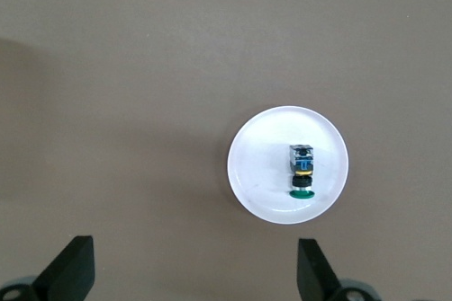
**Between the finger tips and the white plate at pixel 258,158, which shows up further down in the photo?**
The finger tips.

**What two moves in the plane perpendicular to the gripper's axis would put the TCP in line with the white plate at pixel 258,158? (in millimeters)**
72 mm to the right / 45 mm down.

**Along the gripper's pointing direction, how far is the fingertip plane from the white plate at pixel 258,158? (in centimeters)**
37.9 cm.

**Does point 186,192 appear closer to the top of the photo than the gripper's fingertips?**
Yes.

